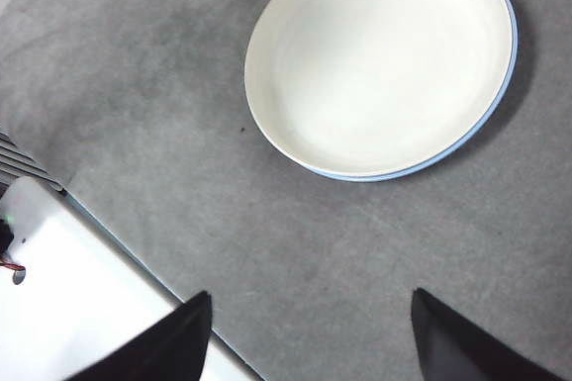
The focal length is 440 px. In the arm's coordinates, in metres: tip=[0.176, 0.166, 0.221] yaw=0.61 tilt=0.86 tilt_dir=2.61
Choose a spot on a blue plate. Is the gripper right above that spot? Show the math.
Blue plate: at (401, 70)
Going straight down, the gripper lands at: (442, 349)
Gap right in the image ≈ -0.008 m
Gap up in the image ≈ 0.209 m
Image right, in the arm's axes = (cos(yaw), sin(yaw)) = (cos(0.61), sin(0.61)) = (0.820, 0.573)
Image up, in the arm's axes = (-sin(yaw), cos(yaw)) = (-0.573, 0.820)
Move = gap right × image right + gap up × image up = -0.008 × (0.820, 0.573) + 0.209 × (-0.573, 0.820) = (-0.126, 0.167) m
Target = tip + move = (0.176, 0.166) + (-0.126, 0.167) = (0.050, 0.333) m
Length of the move = √((-0.126)² + 0.167²) = 0.209 m
Lined up (within 0.02 m)? 0.209 ≥ 0.02, so no
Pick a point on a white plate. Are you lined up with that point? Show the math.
White plate: at (380, 60)
Going straight down, the gripper lands at: (442, 349)
Gap right in the image ≈ -0.023 m
Gap up in the image ≈ 0.224 m
Image right, in the arm's axes = (cos(yaw), sin(yaw)) = (cos(0.61), sin(0.61)) = (0.820, 0.573)
Image up, in the arm's axes = (-sin(yaw), cos(yaw)) = (-0.573, 0.820)
Move = gap right × image right + gap up × image up = -0.023 × (0.820, 0.573) + 0.224 × (-0.573, 0.820) = (-0.147, 0.171) m
Target = tip + move = (0.176, 0.166) + (-0.147, 0.171) = (0.029, 0.337) m
Length of the move = √((-0.147)² + 0.171²) = 0.225 m
Lined up (within 0.02 m)? 0.225 ≥ 0.02, so no
